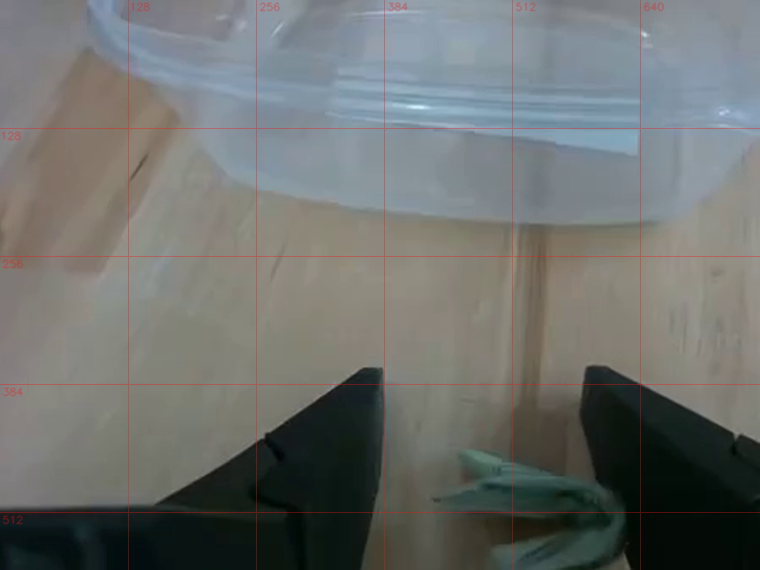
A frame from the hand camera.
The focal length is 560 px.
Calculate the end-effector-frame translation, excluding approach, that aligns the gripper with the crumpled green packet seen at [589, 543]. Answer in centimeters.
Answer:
right by 1.6 / down by 1.8
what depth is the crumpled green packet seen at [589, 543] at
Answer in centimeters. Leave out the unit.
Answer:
9.7
